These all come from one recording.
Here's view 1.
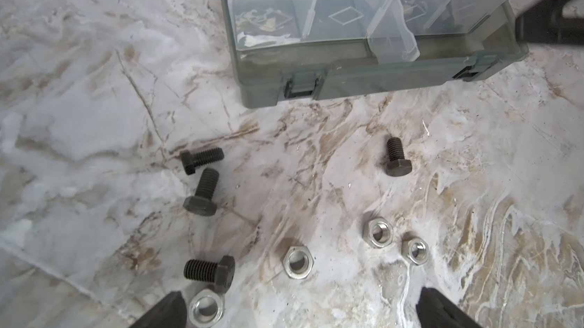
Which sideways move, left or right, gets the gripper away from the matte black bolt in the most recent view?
left
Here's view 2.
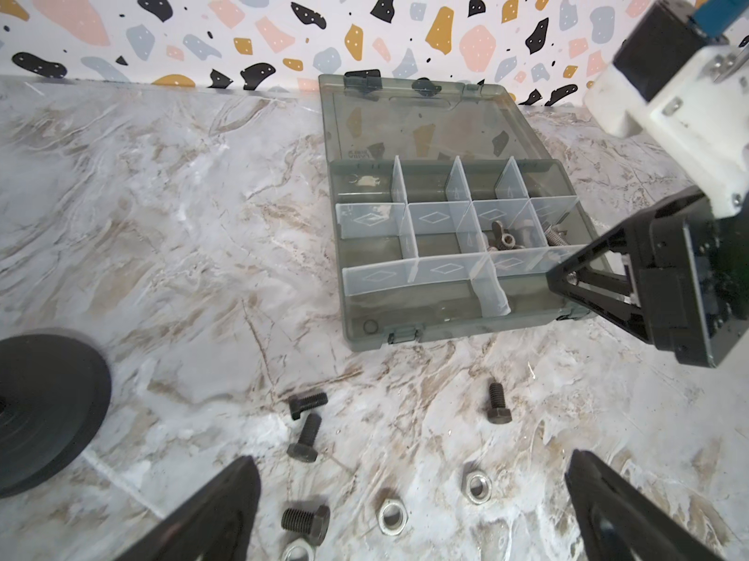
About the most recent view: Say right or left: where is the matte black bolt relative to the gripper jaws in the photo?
right
